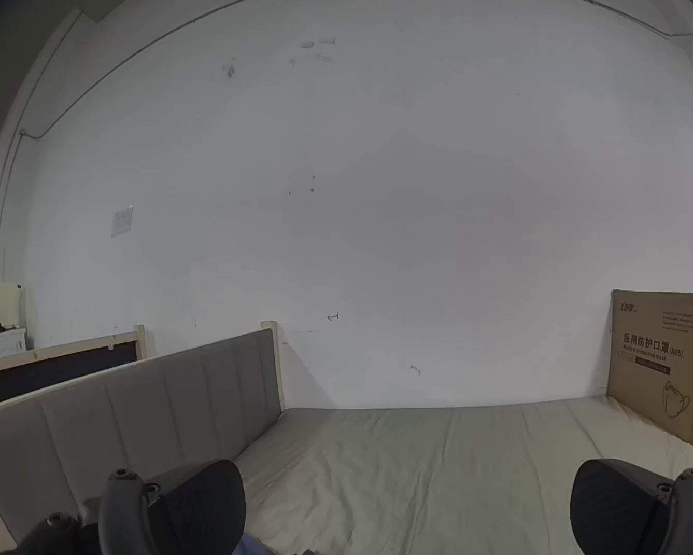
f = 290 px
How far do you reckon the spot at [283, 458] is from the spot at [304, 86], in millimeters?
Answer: about 1595 mm
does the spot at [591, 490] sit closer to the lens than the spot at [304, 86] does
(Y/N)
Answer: Y
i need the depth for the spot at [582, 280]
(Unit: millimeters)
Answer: about 984 mm
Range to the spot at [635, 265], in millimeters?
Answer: about 912 mm
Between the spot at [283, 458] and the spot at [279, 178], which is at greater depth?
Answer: the spot at [279, 178]
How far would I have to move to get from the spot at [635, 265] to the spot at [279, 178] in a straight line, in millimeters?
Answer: about 1705 mm
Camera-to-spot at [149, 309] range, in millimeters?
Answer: about 1429 mm
